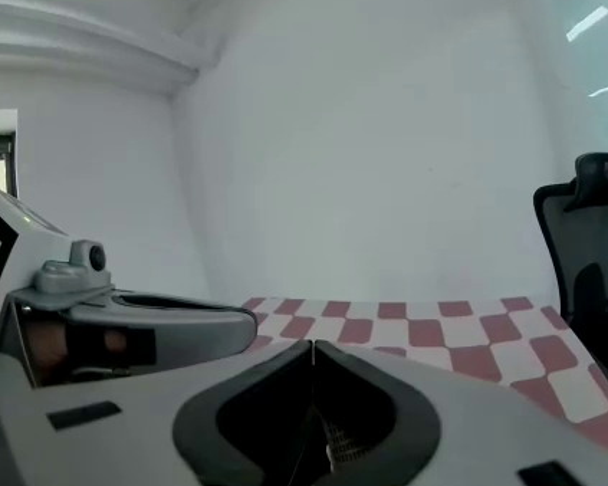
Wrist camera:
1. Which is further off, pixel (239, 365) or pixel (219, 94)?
Pixel (219, 94).
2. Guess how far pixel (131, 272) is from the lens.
1108 mm.
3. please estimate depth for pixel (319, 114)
949 mm.
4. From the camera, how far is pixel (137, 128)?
1116 mm.
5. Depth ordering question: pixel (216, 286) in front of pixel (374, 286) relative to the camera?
No.
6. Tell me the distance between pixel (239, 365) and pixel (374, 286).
1098 mm.
